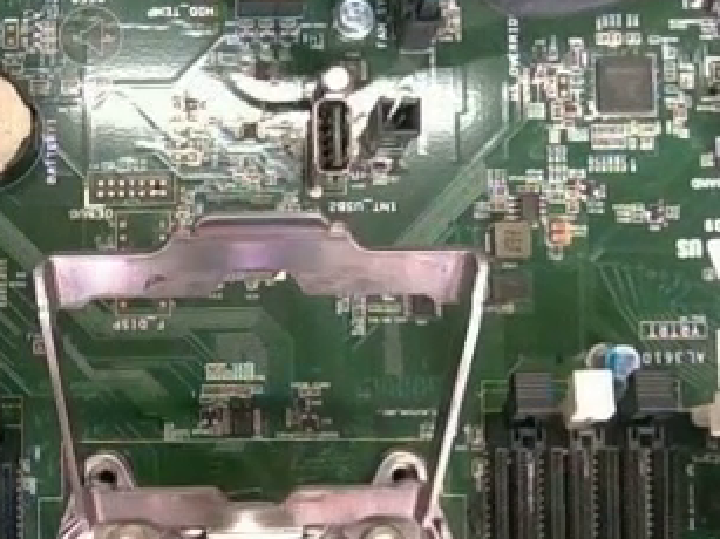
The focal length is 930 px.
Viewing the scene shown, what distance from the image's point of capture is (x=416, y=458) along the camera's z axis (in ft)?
0.571

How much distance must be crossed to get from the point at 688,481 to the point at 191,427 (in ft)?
0.294

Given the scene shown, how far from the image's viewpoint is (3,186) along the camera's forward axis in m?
0.171

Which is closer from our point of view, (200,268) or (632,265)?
(200,268)

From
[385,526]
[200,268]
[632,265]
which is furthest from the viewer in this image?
[632,265]

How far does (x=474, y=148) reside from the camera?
0.186 m

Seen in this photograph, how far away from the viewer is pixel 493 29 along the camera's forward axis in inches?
7.51

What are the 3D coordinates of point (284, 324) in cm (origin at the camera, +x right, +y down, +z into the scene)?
(-1.4, 1.0, 17.6)

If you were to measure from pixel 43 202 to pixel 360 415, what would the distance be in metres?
0.072

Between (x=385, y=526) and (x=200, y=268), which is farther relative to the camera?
(x=385, y=526)

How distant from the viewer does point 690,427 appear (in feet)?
0.567

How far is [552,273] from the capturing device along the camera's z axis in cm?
18.5

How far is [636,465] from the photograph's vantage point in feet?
0.578

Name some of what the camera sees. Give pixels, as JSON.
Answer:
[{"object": "cpu cover", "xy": [256, 254]}]

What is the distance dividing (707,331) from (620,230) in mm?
25

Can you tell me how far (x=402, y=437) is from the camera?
175 mm

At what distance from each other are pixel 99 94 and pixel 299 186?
0.042 metres

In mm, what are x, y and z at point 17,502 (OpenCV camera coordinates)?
(-63, 43, 162)
